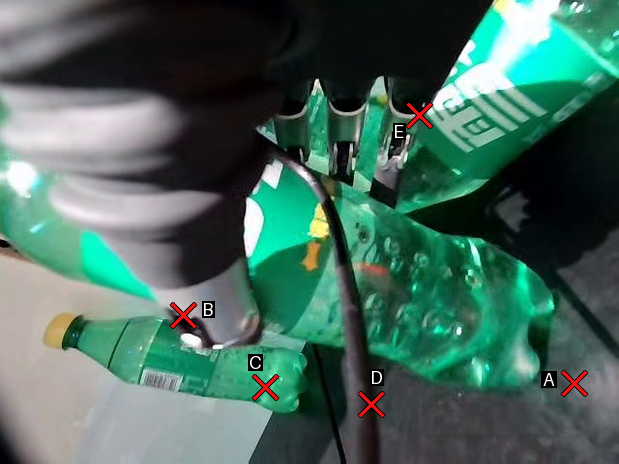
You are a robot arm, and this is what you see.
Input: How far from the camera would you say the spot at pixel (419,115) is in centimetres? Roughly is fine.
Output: 11
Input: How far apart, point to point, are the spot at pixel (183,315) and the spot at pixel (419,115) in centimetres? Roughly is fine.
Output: 10
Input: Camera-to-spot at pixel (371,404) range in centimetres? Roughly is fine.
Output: 6
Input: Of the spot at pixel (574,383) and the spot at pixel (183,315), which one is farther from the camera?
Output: spot at pixel (574,383)
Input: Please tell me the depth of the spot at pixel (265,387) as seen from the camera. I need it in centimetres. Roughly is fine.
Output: 30
